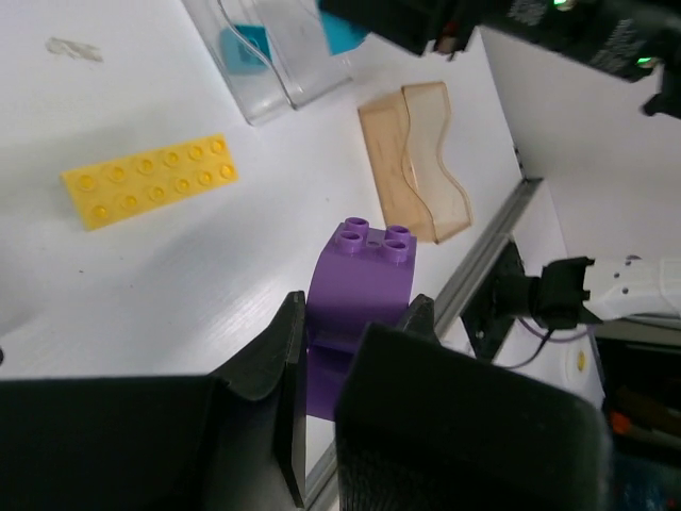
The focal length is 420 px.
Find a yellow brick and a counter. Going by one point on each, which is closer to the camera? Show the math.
Yellow brick: pixel (149, 184), depth ~ 23.2 cm
Counter: pixel (213, 266), depth ~ 32.9 cm
Depths: 23.2 < 32.9
Closer: yellow brick
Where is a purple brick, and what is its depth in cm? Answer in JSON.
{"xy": [362, 282], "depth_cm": 13.3}
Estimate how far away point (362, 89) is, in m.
0.450
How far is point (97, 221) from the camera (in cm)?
21.5
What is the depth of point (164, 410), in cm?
3.5
